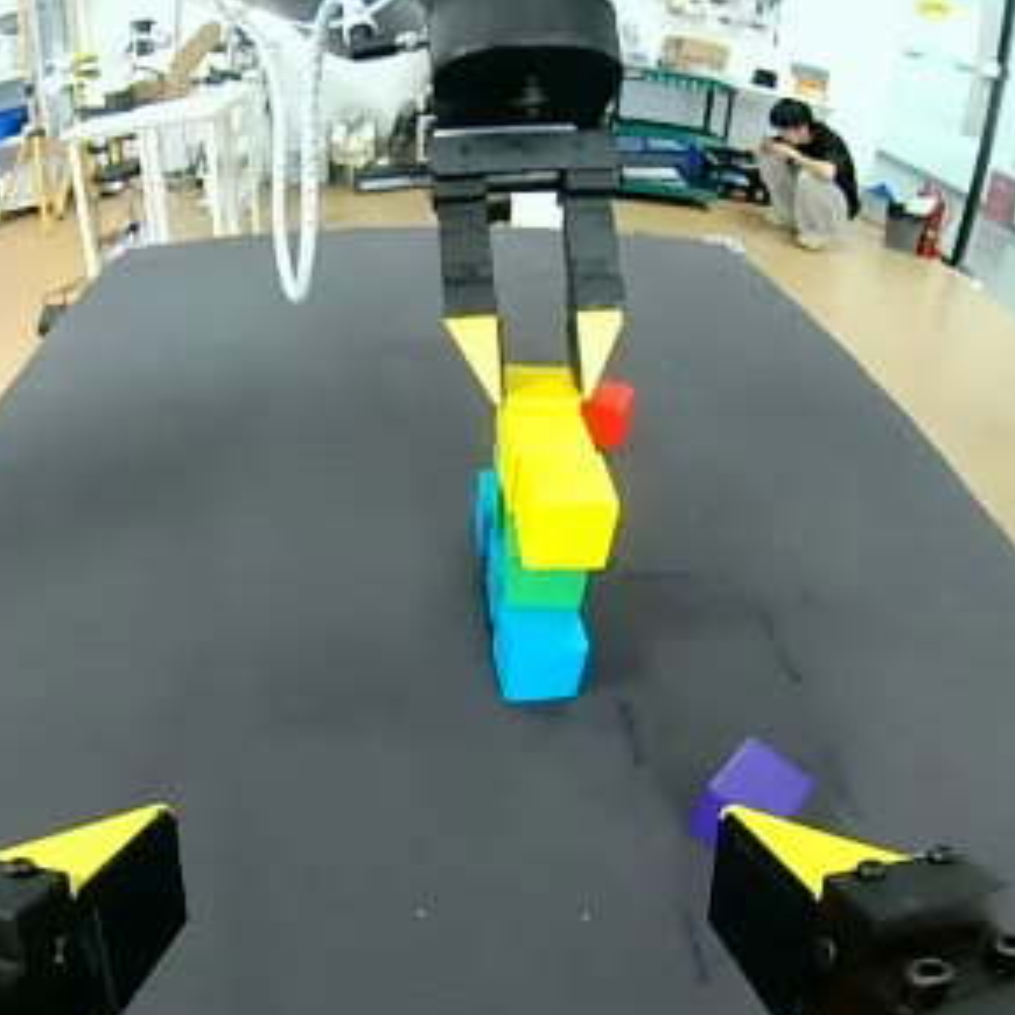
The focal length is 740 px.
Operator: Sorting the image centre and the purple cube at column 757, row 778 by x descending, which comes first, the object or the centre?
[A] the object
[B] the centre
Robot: A
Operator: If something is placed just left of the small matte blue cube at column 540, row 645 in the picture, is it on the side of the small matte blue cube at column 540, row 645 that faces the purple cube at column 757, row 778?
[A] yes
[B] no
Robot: B
